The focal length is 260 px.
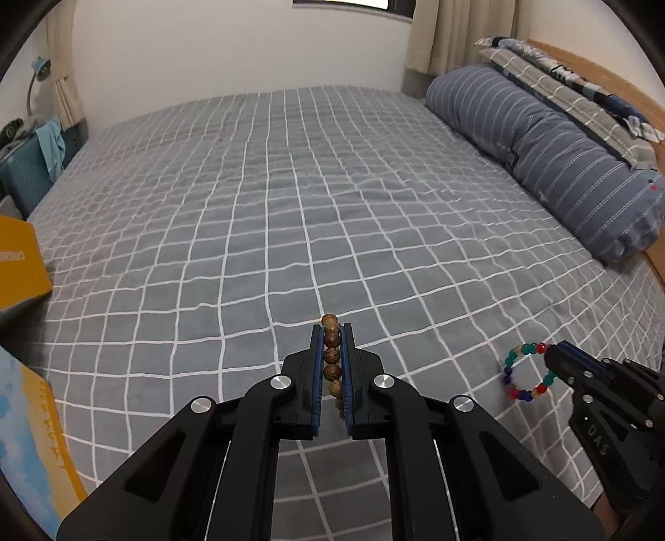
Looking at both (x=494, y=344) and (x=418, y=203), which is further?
(x=418, y=203)

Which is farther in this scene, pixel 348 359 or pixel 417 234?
pixel 417 234

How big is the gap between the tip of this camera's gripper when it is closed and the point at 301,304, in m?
0.112

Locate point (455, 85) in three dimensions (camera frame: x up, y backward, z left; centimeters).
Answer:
(63.2, -61.2, -42.0)

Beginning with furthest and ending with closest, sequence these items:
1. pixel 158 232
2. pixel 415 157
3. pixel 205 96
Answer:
pixel 205 96
pixel 415 157
pixel 158 232

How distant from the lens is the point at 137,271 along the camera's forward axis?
253 mm

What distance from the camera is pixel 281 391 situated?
0.222ft

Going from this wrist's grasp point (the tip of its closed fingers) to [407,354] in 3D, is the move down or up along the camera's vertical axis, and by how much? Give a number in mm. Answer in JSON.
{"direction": "down", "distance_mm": 35}

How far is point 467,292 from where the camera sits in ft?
0.841

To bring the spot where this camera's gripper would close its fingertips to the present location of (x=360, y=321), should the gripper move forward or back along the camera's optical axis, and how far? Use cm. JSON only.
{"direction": "forward", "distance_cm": 9.8}

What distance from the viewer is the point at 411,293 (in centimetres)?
25.3

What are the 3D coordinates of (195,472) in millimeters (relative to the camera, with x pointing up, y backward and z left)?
(-44, -38, 30)

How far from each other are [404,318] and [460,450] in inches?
7.46

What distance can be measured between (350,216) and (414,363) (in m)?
0.220

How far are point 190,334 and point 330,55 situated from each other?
1056mm

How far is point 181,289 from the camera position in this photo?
24.2 cm

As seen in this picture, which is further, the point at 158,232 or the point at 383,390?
the point at 158,232

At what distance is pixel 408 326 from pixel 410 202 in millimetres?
240

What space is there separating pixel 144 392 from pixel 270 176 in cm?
38.7

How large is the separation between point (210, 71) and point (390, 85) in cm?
74.9

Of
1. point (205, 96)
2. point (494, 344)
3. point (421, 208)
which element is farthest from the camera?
point (205, 96)

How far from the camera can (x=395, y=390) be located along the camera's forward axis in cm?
6.8

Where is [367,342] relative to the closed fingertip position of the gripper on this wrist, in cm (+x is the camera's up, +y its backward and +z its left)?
(-2.4, -8.2, -3.1)

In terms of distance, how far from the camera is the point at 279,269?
27.1 centimetres

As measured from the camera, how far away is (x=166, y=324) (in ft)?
0.691

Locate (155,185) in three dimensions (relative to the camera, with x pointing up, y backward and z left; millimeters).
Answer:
(181, -414, 362)

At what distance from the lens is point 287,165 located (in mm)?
458
